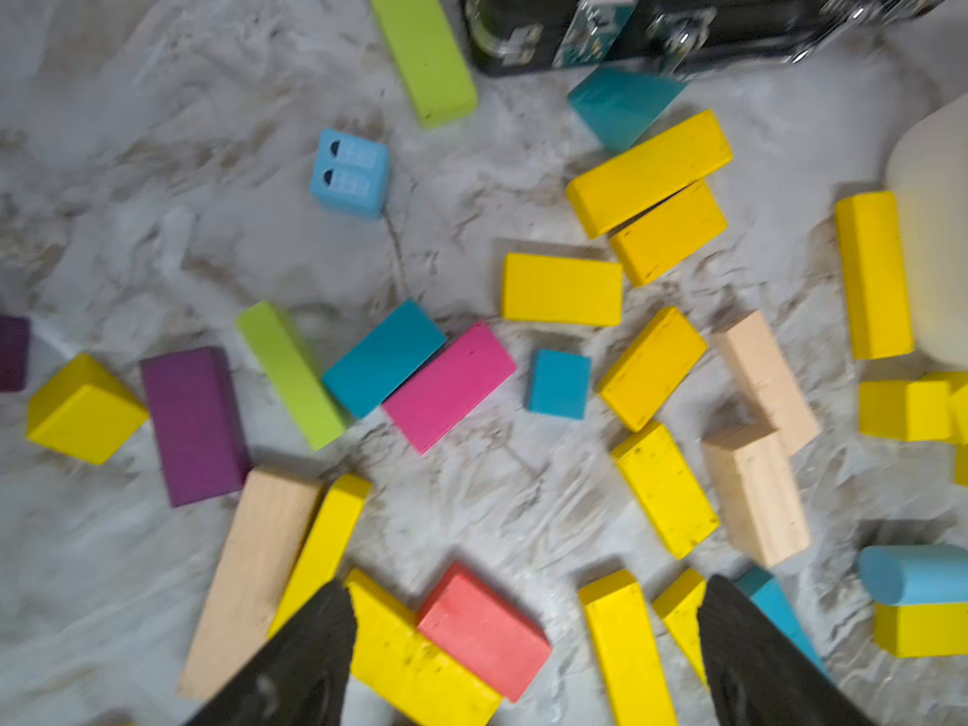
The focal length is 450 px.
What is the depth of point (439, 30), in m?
0.216
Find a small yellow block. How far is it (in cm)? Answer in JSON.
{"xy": [83, 413], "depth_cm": 18.2}
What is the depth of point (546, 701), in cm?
23.1
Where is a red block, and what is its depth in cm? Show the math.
Location: (470, 621)
Opposite edges: (433, 591), (536, 674)
Size in pixels = √((536 - 433)² + (674 - 591)²) = 132 px
Real size ≈ 6.2 cm
Distance = focal length · real size / size in pixels = 450 · 6.2 / 132 = 21.1 cm
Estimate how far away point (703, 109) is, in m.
0.263
